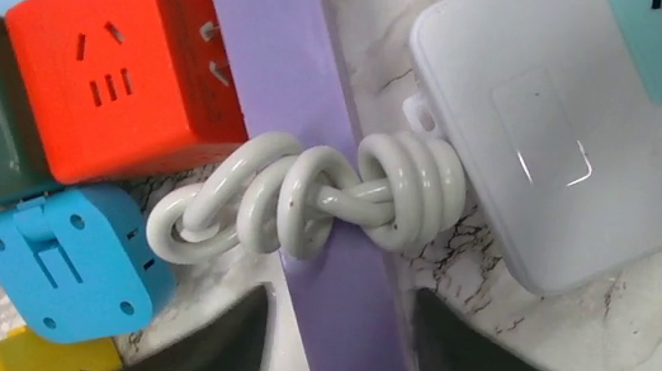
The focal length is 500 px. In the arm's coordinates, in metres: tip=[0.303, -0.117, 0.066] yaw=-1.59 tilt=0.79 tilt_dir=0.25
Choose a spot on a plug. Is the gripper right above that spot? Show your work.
Plug: pixel (3, 169)
Going straight down, the gripper lands at: (344, 300)
Error right in the picture: about -0.110 m
Error up in the picture: about 0.040 m
Picture right, in the arm's axes = (cos(yaw), sin(yaw)) = (cos(-1.59), sin(-1.59)) = (-0.019, -1.000)
Picture up, in the arm's axes = (-sin(yaw), cos(yaw)) = (1.000, -0.019)
Move = error right * picture right + error up * picture up = -0.110 * (-0.019, -1.000) + 0.040 * (1.000, -0.019) = (0.042, 0.109) m
Target = tip + move = (0.303, -0.117) + (0.042, 0.109) = (0.345, -0.008) m
Distance to move = sqrt(0.042^2 + 0.109^2) = 0.117 m
Lined up (within 0.02 m)? 0.117 >= 0.02, so no
